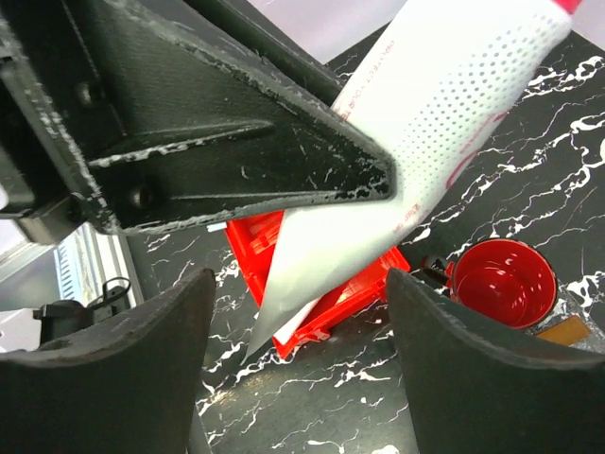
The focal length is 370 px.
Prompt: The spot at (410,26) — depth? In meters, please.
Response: about 0.082 meters

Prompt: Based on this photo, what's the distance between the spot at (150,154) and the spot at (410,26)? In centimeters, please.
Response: about 7.1 centimeters

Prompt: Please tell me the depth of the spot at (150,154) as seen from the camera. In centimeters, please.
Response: about 9.7 centimeters

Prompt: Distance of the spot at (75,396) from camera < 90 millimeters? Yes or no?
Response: yes

